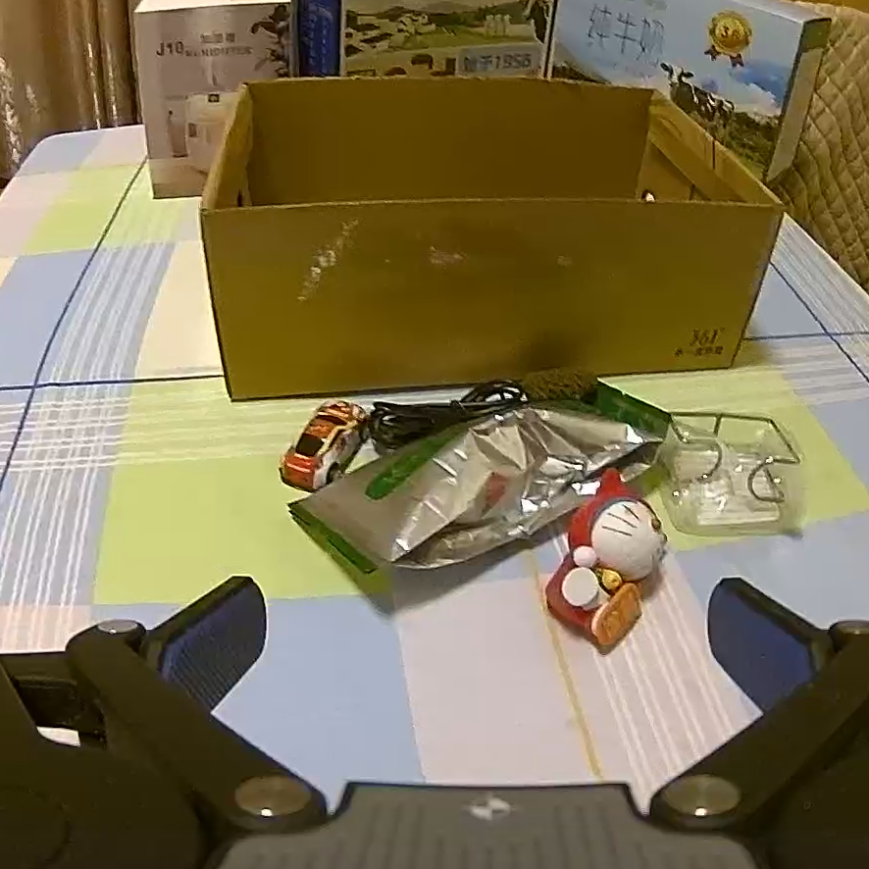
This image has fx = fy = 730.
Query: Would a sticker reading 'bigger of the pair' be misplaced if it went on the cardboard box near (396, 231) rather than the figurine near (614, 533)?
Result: no
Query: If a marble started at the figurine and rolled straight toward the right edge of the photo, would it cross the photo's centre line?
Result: no
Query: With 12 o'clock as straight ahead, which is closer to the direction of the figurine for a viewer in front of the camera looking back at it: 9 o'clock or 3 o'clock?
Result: 9 o'clock
